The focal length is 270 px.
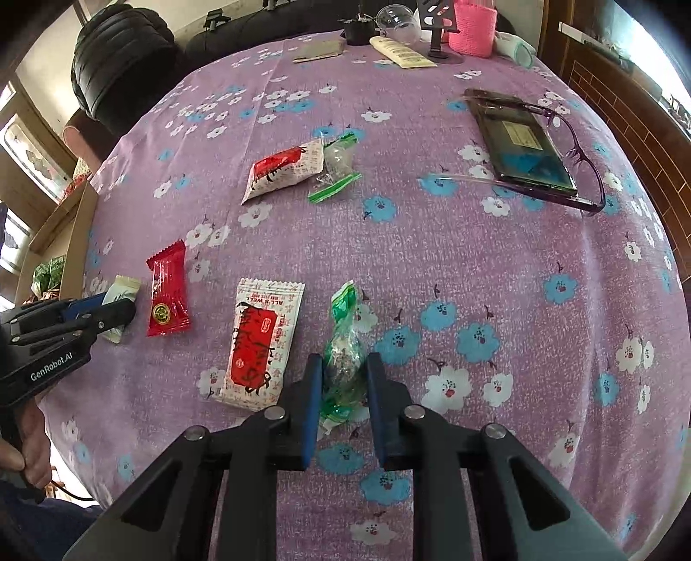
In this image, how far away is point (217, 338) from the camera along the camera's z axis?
142 mm

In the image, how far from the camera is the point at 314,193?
0.168 metres

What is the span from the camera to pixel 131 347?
0.485ft

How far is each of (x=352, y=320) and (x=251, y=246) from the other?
0.088 meters

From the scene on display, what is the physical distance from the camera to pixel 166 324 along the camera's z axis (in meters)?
0.140

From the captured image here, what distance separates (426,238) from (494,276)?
0.045 metres

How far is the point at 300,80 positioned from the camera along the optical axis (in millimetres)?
265

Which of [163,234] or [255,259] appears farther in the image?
[163,234]

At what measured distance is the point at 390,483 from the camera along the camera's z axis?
0.098 m

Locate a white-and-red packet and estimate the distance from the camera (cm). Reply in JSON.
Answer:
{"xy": [258, 340], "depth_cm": 12.6}

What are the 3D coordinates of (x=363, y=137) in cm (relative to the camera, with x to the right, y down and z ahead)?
(1.6, -12.8, 19.3)

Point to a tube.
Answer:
[401,52]

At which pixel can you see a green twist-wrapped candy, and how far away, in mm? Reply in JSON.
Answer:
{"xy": [345, 345], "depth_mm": 114}

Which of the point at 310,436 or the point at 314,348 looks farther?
the point at 314,348

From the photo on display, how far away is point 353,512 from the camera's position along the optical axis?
0.309 feet

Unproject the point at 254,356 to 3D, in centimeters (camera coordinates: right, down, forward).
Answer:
(-4.4, 3.2, 12.3)

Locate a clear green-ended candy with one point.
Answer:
[337,166]

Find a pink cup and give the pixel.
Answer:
(470,26)

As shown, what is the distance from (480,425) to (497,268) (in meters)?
0.085

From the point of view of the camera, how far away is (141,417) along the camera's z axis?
125mm

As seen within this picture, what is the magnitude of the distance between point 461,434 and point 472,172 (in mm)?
171

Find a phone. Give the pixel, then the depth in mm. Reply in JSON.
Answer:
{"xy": [523, 146], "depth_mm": 159}

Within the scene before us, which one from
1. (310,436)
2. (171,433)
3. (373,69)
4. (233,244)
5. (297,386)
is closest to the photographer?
(310,436)
